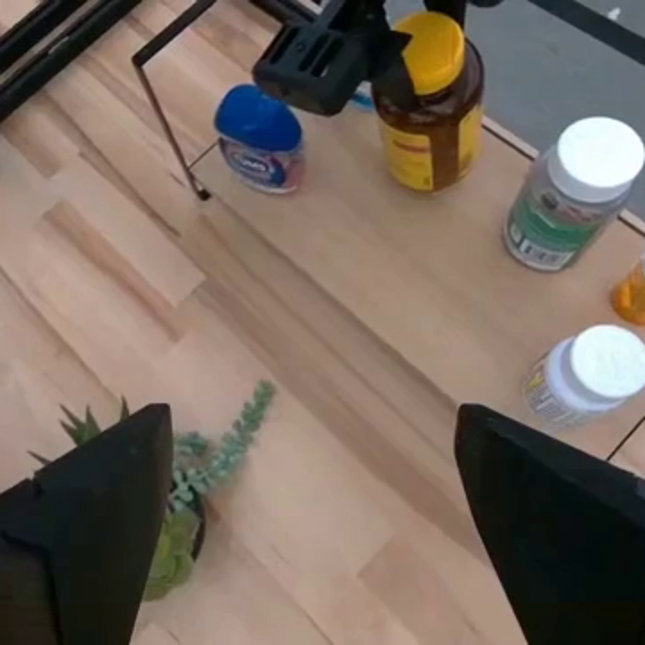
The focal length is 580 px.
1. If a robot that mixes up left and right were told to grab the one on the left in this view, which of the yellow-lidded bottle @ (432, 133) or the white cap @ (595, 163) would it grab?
the white cap
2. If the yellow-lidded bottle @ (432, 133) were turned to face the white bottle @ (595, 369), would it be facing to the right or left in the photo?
right
